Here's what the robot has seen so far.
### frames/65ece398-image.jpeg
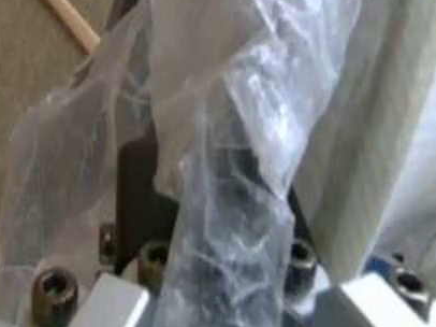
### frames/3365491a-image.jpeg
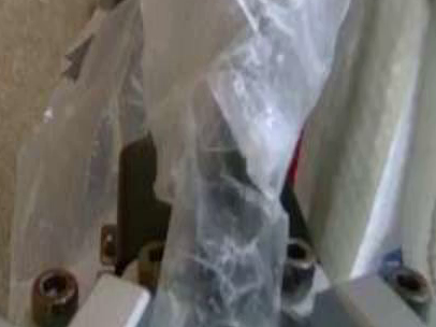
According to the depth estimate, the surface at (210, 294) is 0.102 metres from the camera.
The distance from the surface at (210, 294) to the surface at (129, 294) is 0.017 metres.
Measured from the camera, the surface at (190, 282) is 0.102 metres away.
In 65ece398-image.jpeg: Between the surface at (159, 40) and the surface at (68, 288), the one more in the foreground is the surface at (68, 288).
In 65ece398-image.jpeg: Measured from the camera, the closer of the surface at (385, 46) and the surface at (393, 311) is the surface at (393, 311).
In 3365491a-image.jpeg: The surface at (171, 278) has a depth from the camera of 0.102 metres.
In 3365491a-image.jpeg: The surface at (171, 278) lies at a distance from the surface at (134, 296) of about 0.011 metres.
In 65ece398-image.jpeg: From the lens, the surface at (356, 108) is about 0.119 metres away.
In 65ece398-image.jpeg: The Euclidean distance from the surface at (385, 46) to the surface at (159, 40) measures 0.050 metres.
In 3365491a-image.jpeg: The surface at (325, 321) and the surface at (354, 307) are 0.009 metres apart.
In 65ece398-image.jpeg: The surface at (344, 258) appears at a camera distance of 0.124 metres.
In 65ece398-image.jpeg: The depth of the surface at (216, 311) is 0.098 metres.
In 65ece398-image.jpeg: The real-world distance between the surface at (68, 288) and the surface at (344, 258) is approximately 0.062 metres.
